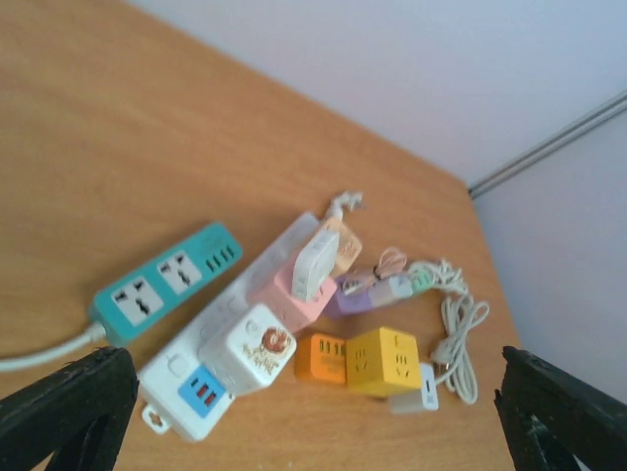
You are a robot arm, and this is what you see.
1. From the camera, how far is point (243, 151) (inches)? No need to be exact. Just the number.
22
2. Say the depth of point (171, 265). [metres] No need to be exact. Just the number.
0.38
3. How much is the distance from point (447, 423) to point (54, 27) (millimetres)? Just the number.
724
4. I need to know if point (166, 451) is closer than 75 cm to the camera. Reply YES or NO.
YES.
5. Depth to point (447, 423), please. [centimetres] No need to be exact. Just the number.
55
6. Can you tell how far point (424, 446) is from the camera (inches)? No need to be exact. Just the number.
20
